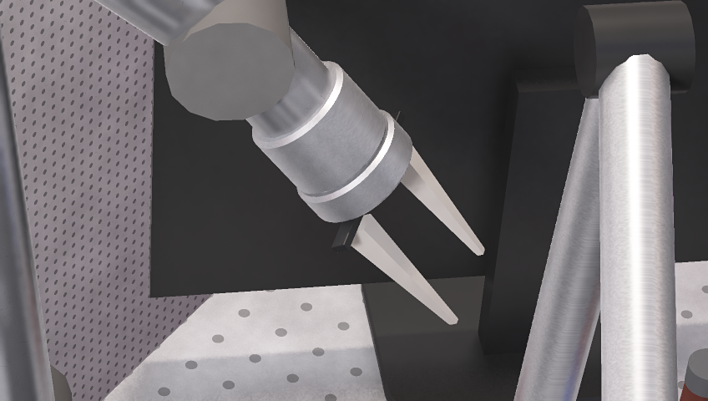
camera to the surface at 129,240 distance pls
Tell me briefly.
From the lens, the surface at 129,240 is about 264cm away.
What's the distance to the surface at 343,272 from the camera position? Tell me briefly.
From the viewpoint of this photo, the surface at 343,272 is 213cm away.
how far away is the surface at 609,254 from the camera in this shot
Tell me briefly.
Seen from the camera, the surface at 609,254 lies at a depth of 156cm.
